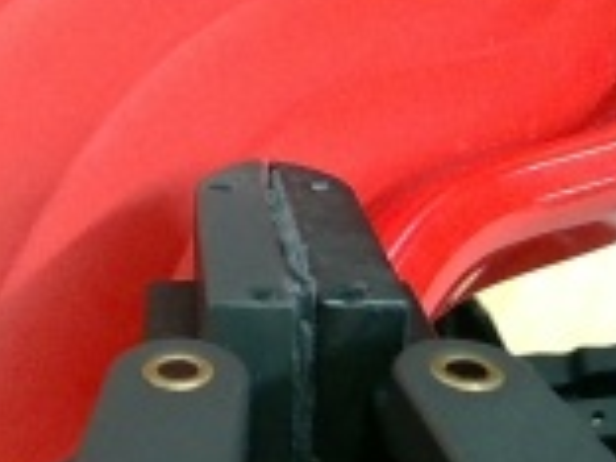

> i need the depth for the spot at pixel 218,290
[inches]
3.2in
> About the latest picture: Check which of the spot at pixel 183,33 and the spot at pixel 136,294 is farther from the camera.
the spot at pixel 183,33
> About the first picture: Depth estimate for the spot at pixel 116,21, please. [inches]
4.7in
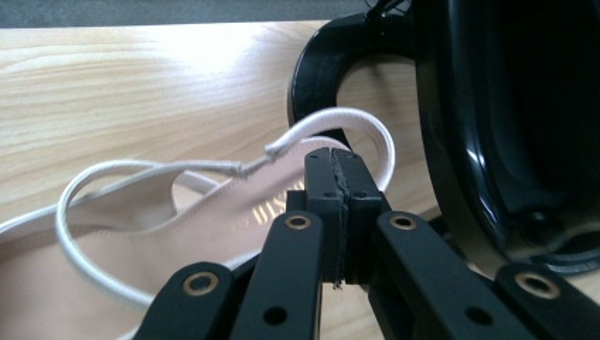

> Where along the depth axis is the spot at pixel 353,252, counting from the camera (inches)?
3.3in
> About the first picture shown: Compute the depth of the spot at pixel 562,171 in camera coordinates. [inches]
5.4in
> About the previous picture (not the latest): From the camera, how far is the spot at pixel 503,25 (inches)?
6.5in
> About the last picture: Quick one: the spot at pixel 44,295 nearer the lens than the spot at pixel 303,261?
nope
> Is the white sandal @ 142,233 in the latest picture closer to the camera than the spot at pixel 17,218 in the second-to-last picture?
nope
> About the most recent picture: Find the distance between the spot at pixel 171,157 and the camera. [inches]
8.0in
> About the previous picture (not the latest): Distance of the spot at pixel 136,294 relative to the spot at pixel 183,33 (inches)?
1.7in
